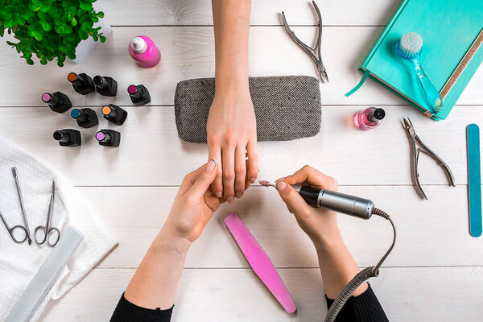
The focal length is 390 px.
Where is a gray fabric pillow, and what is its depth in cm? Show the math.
Location: (270, 106)
Endpoints: (175, 108), (319, 106)
Size in pixels = sqrt((319 - 175)^2 + (108 - 106)^2) = 144 px
Real size ≈ 23.3 cm
Depth = focal length * real size / size in pixels = 390 * 23.3 / 144 = 63.1 cm
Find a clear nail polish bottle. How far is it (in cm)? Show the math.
Location: (369, 118)
Endpoints: (354, 123), (385, 112)
Size in pixels = sqrt((385 - 354)^2 + (123 - 112)^2) = 33 px
Real size ≈ 5.1 cm
Depth = focal length * real size / size in pixels = 390 * 5.1 / 33 = 60.3 cm
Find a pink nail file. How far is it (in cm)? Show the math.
Location: (259, 262)
Endpoints: (229, 215), (293, 311)
Size in pixels = sqrt((293 - 229)^2 + (311 - 215)^2) = 115 px
Real size ≈ 18.3 cm
Depth = focal length * real size / size in pixels = 390 * 18.3 / 115 = 62.1 cm
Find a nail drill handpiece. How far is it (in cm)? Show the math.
Location: (333, 200)
Endpoints: (260, 181), (372, 211)
Size in pixels = sqrt((372 - 260)^2 + (211 - 181)^2) = 116 px
Real size ≈ 15.0 cm
Depth = focal length * real size / size in pixels = 390 * 15.0 / 116 = 50.4 cm
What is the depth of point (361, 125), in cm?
62.9
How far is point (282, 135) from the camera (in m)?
0.622
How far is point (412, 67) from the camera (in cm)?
62.8
